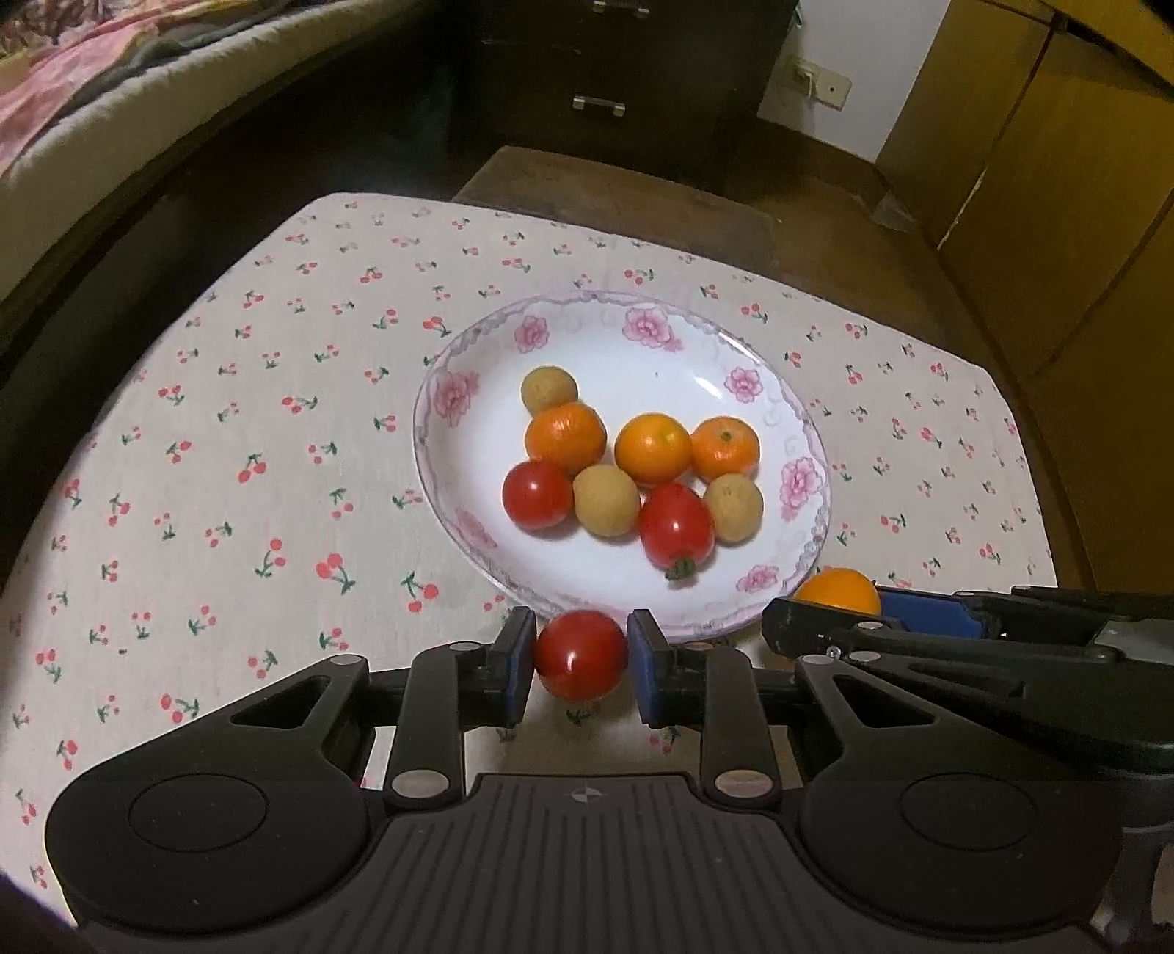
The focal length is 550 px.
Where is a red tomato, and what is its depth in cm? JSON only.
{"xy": [580, 650], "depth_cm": 13.9}
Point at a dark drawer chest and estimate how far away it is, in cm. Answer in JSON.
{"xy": [637, 84], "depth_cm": 76.1}
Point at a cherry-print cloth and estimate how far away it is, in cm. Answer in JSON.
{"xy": [238, 525], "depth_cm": 20.7}
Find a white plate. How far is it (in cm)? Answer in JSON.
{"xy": [637, 356], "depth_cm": 28.7}
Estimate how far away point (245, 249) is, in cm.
37.1
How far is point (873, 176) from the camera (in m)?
1.128
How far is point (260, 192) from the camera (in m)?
0.374
